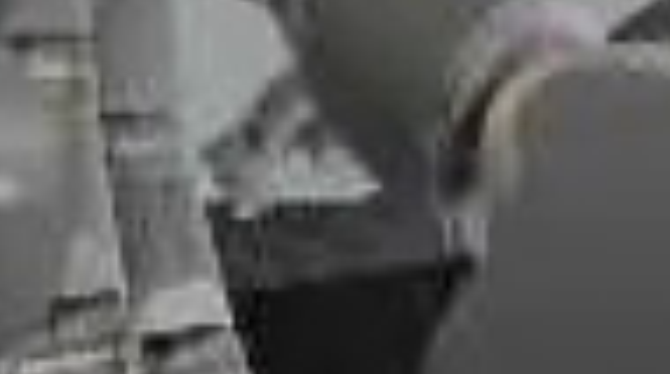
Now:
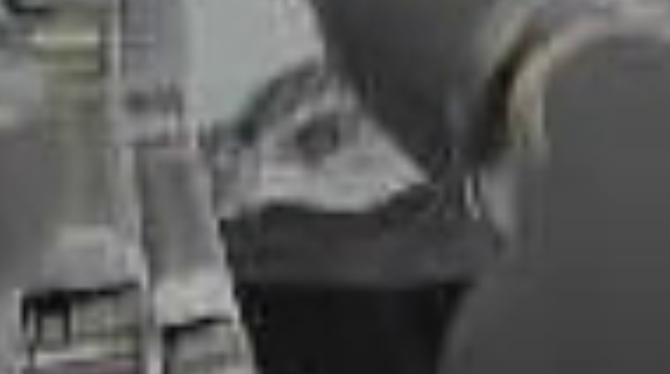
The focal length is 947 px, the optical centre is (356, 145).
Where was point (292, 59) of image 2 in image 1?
[286, 59]
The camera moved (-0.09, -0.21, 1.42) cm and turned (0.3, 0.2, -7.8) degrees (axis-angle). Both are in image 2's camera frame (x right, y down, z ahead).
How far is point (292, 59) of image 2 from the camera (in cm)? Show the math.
Match in image 1: (286, 59)
Lens distortion: too large to triangulate
Depth by eye ≈ 25.4 cm
